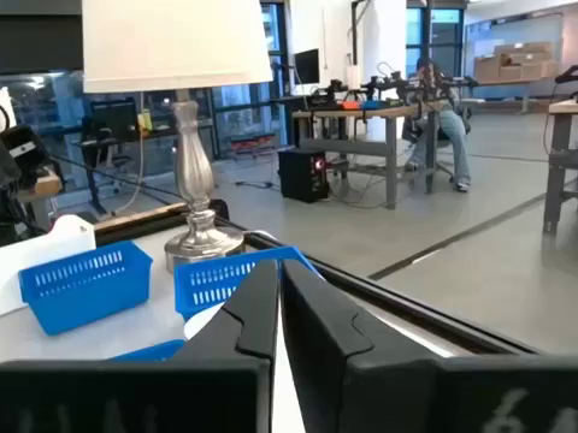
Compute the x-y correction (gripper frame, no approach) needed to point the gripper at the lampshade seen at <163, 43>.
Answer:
0.107 m left / 0.084 m up
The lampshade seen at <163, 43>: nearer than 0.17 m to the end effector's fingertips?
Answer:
nope
